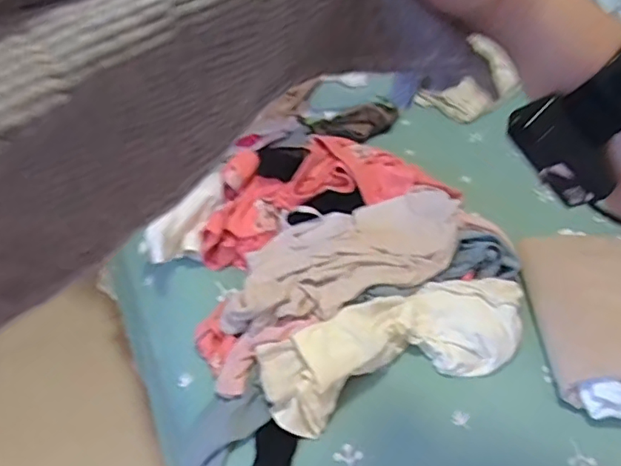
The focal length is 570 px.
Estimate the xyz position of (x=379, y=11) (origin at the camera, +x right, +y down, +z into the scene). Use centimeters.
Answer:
(3.8, -11.9, 30.7)

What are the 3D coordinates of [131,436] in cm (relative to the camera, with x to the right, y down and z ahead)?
(-41.4, 47.4, 135.8)

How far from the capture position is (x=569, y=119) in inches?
12.89

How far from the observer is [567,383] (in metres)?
0.706

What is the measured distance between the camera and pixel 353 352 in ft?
2.278

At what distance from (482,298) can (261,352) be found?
300mm

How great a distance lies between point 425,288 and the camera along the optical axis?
30.99 inches

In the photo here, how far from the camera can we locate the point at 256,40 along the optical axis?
25.4 centimetres

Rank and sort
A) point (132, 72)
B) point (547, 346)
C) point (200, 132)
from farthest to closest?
point (547, 346) → point (200, 132) → point (132, 72)

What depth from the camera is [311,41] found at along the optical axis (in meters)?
0.303

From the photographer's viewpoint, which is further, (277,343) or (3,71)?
(277,343)

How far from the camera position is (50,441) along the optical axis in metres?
1.317

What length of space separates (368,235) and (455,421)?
273mm

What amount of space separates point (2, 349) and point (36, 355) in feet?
0.228

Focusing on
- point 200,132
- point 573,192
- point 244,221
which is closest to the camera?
point 200,132

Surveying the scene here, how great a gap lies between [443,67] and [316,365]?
433mm

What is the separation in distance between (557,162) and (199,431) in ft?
1.874

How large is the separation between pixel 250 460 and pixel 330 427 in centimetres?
10.1

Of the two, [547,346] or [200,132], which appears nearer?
[200,132]

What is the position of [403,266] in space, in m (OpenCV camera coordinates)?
(0.128, 0.046, 0.780)

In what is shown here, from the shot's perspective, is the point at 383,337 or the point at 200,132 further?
the point at 383,337

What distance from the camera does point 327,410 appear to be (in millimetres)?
689

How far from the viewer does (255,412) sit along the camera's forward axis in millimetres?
693
